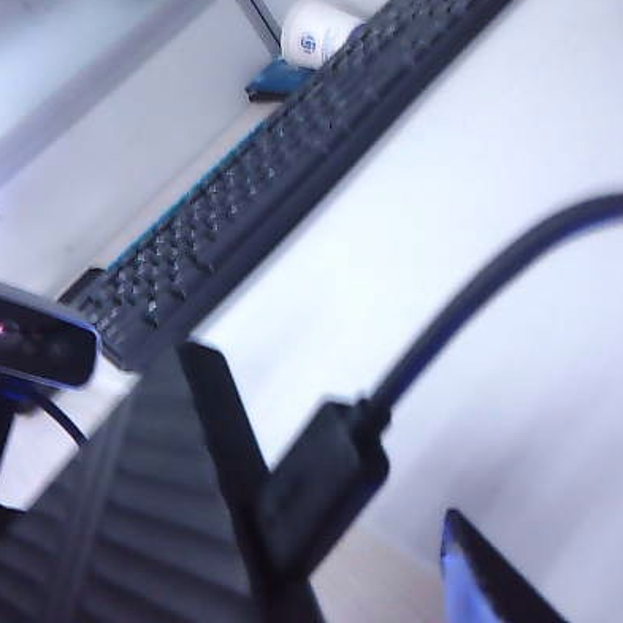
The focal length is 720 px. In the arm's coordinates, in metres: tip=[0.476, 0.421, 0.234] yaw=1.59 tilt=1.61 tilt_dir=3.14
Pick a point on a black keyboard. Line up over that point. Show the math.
Black keyboard: pixel (203, 246)
Where the gripper would land: (266, 605)
Error right in the picture ≈ -0.111 m
Error up in the picture ≈ 0.355 m
Picture right, in the arm's axes = (cos(yaw), sin(yaw)) = (cos(1.59), sin(1.59)) = (-0.019, 1.000)
Picture up, in the arm's axes = (-sin(yaw), cos(yaw)) = (-1.000, -0.019)
Move = error right × picture right + error up × picture up = -0.111 × (-0.019, 1.000) + 0.355 × (-1.000, -0.019) = (-0.353, -0.118) m
Target = tip + move = (0.476, 0.421) + (-0.353, -0.118) = (0.123, 0.303) m
Length of the move = √((-0.353)² + (-0.118)²) = 0.372 m
Lined up before the move (within 0.02 m)? 0.372 ≥ 0.02, so no
